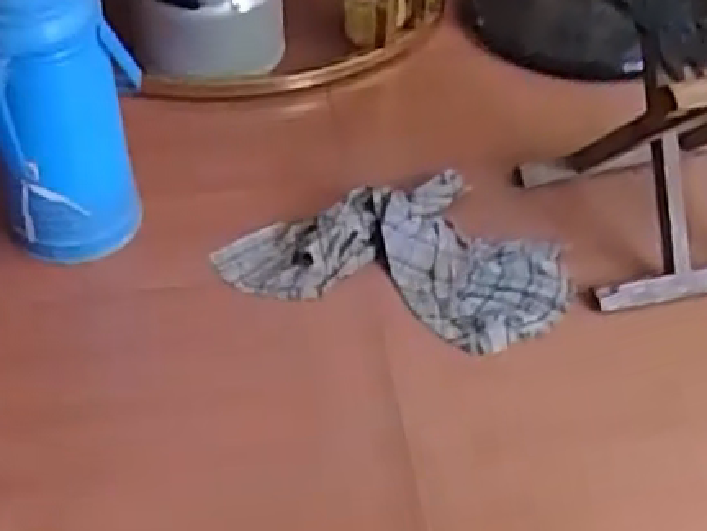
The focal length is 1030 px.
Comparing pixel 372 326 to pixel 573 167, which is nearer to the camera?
pixel 372 326

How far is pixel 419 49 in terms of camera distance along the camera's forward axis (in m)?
1.528

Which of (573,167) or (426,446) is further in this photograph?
(573,167)

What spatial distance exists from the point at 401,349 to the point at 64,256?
0.404m

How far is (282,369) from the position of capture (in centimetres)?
113.2

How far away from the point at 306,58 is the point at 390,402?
59.6 cm

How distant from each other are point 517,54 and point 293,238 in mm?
623

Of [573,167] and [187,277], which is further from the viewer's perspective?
[573,167]

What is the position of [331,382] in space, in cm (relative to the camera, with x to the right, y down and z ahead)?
(-2.4, 12.8, 112.0)

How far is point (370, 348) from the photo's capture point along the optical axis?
1.130m

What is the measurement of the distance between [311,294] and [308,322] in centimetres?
3.5

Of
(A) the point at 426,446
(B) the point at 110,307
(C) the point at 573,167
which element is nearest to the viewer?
(A) the point at 426,446

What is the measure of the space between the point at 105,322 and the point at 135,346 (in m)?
0.047

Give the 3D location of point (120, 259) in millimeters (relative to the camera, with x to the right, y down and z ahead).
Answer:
(-273, -6, 1203)

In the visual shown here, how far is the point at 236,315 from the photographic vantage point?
116.7cm

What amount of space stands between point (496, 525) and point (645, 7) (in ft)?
1.894

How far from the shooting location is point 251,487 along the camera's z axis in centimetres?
107.2

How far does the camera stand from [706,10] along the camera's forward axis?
118.1cm

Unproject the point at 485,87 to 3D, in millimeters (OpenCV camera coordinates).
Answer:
(180, -243, 1463)

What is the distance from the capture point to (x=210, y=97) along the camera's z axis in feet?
4.634

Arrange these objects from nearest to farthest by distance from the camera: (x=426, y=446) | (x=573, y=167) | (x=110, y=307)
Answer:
(x=426, y=446) < (x=110, y=307) < (x=573, y=167)

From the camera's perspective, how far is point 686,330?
1.156m

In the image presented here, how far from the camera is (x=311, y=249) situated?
1.184 meters
